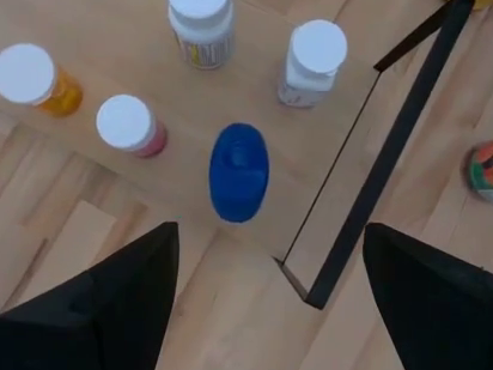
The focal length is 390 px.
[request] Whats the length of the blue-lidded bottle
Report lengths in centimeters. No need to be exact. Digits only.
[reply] 7
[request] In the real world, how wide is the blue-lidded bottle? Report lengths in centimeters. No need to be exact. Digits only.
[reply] 4
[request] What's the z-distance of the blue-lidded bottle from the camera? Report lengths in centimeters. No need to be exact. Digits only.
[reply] 26
